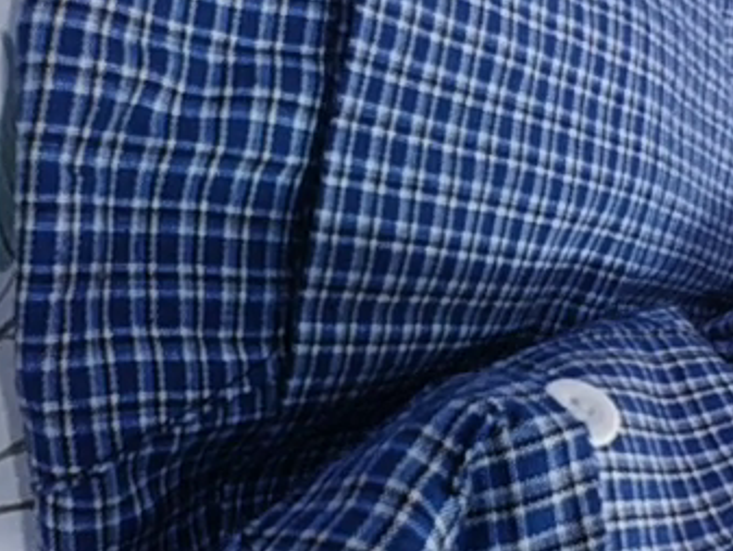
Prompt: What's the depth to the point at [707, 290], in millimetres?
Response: Around 193 millimetres

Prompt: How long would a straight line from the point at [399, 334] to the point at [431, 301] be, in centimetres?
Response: Around 0.9 centimetres

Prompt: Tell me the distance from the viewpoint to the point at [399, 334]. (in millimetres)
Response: Around 131 millimetres

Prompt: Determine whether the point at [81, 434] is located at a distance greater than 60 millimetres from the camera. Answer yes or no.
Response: Yes

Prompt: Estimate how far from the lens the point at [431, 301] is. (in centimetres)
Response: Around 13.4 centimetres

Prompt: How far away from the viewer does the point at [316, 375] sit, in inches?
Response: Around 4.8 inches

